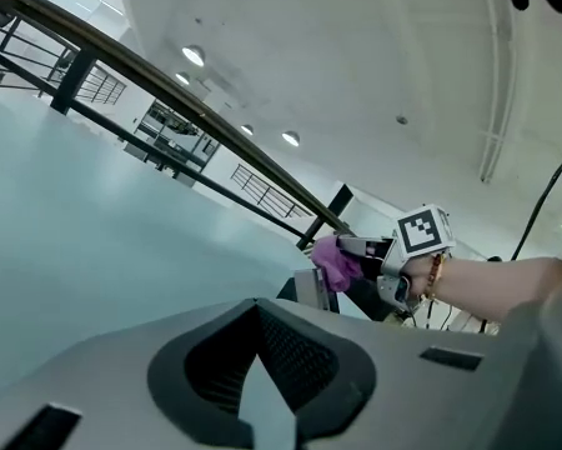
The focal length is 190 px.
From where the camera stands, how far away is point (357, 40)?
1.90m

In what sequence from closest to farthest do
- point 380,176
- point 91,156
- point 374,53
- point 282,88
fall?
point 91,156
point 374,53
point 282,88
point 380,176

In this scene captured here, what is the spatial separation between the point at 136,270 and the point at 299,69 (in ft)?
13.71

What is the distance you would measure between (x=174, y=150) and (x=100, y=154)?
23.188 ft

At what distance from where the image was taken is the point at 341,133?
4113mm

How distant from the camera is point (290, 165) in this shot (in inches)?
230.16

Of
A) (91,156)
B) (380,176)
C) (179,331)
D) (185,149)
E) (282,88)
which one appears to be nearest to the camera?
(179,331)

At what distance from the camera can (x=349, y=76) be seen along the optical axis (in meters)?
2.61

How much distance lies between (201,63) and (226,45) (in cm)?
107.3

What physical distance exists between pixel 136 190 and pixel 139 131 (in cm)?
691.4

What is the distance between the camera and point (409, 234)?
10.16 inches

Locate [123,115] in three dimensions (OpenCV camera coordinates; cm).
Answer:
(-489.6, -332.6, 405.5)

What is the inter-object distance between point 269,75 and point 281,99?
713 mm

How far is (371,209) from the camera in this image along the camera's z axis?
538.3cm

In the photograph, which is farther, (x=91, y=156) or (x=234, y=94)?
(x=234, y=94)

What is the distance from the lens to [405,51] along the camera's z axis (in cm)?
169.6

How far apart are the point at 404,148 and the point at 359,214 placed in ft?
8.04

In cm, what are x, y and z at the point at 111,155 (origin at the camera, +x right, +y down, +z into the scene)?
(-41.2, -16.1, 33.3)

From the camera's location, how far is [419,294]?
27.1 cm

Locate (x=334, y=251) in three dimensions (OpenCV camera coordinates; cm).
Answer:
(10.5, 5.4, 37.4)

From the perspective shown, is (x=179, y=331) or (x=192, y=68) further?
(x=192, y=68)

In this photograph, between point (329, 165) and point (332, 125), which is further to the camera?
point (329, 165)

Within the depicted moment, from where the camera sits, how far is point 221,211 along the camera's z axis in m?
0.62
